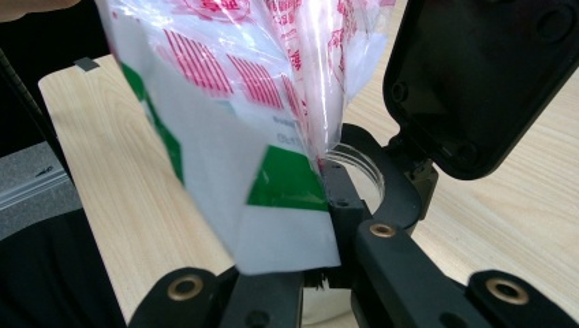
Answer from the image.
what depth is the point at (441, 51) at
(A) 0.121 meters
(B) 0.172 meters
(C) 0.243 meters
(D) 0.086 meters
A
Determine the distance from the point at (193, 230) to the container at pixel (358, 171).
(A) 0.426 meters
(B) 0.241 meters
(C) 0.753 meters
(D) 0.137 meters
D
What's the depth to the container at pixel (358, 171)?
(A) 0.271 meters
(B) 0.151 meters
B
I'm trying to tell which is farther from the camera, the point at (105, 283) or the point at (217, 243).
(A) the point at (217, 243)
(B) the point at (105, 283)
B
